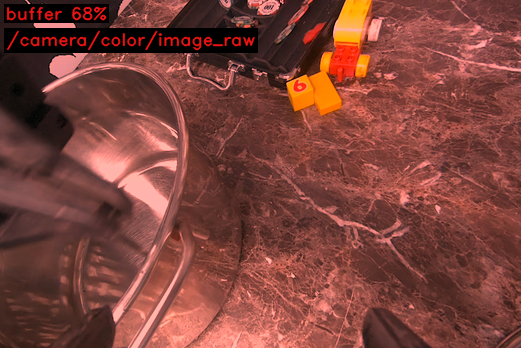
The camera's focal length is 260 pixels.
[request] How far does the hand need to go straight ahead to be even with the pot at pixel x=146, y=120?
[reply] ~8.7 inches
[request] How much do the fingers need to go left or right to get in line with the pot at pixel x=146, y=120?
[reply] 4.1 inches to the left
